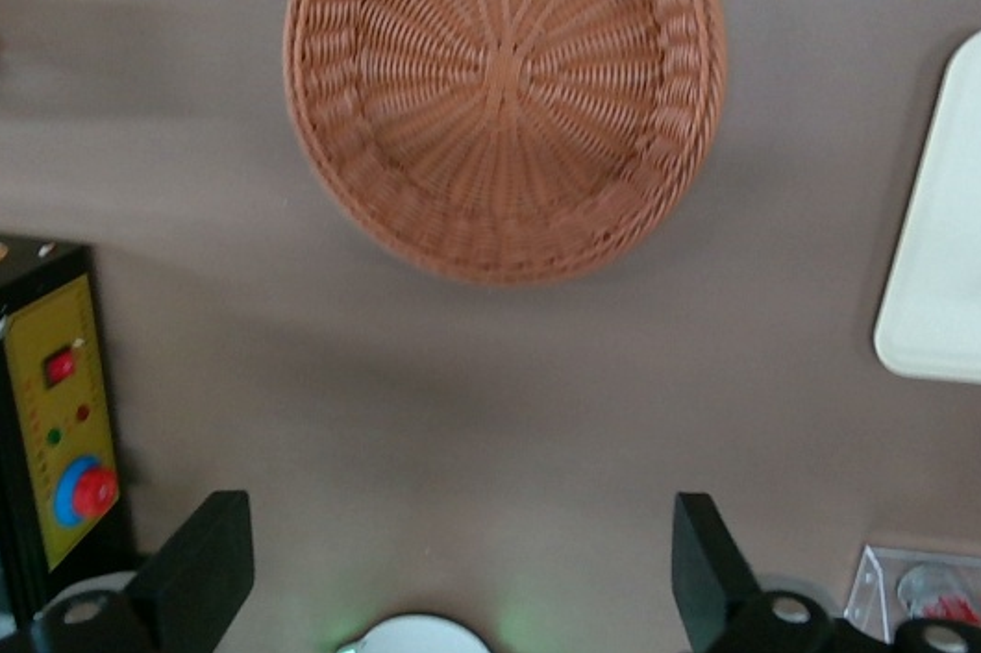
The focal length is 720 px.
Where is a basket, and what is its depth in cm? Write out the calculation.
Location: (504, 52)
Opposite edges: (284, 55), (726, 55)
Span in pixels = 726 - 284 = 442 px
Physical span ~ 29.3 cm
Distance from the camera = focal length * physical span / span in pixels = 720 * 29.3 / 442 = 47.7 cm
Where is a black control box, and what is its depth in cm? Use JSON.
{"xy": [36, 413], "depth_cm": 55.4}
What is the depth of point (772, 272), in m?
0.56
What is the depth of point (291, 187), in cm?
57.3
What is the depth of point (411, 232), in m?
0.54
